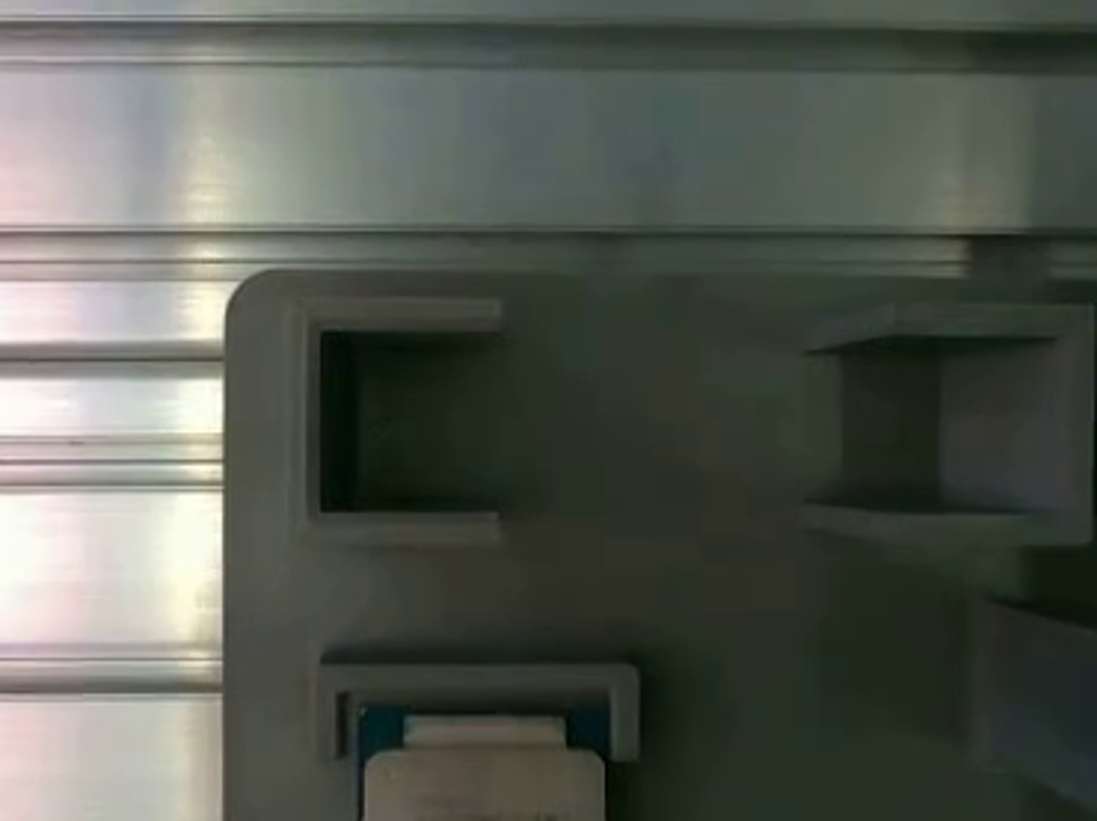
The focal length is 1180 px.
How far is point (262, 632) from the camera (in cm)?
21.8
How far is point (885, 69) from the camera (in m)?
0.23
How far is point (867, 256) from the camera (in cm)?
22.8
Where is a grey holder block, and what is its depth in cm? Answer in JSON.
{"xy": [965, 398], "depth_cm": 21.1}
